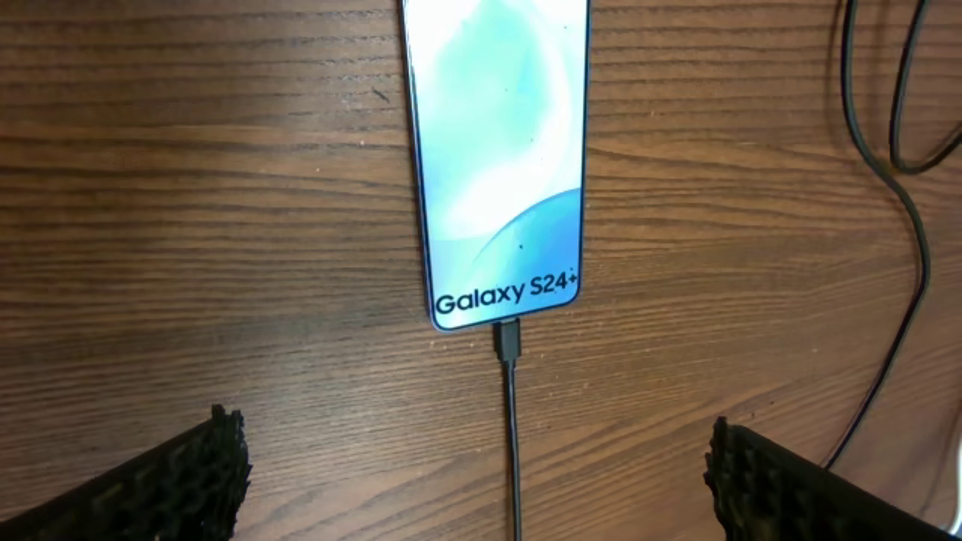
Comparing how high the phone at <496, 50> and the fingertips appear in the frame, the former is higher.
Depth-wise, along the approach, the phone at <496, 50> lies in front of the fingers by 13.2cm.
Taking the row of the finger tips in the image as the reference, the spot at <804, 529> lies below it.
